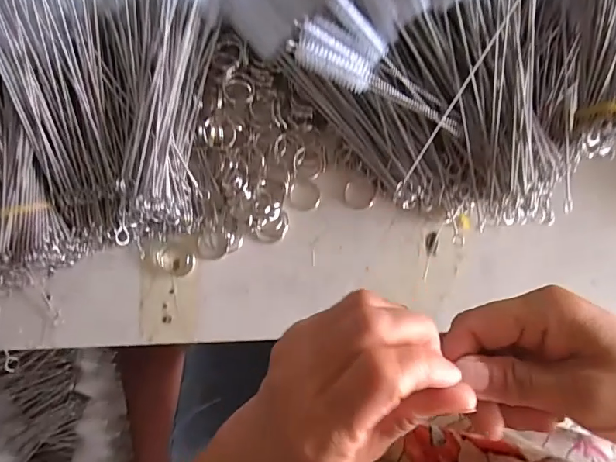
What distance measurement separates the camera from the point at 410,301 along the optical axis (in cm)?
33.3

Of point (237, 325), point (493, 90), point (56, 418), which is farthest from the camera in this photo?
point (56, 418)

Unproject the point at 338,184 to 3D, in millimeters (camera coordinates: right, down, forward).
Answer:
(24, -36, 347)

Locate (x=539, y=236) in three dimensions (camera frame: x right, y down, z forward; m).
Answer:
(0.179, 0.004, 0.342)

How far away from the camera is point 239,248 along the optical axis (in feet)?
1.118

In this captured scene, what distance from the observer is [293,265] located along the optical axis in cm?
34.1

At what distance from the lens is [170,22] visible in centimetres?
30.4

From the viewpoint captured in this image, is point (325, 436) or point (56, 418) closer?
point (325, 436)

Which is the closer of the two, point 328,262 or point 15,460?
point 328,262

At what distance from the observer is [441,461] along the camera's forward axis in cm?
26.2

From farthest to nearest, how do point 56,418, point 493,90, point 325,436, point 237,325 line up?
point 56,418 → point 237,325 → point 493,90 → point 325,436

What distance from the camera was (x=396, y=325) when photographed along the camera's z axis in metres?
0.182

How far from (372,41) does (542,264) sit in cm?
21.0

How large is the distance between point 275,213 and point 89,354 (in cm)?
44.9

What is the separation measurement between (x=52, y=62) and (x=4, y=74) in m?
0.031

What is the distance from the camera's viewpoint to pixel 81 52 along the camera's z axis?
30.3cm

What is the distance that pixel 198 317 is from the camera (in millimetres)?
336

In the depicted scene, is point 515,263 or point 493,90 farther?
point 515,263

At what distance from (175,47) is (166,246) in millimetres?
144

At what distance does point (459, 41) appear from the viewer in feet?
0.950

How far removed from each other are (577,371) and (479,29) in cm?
21.2

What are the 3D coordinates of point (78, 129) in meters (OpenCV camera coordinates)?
(-0.161, -0.072, 0.312)

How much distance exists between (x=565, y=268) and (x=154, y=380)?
0.521 metres
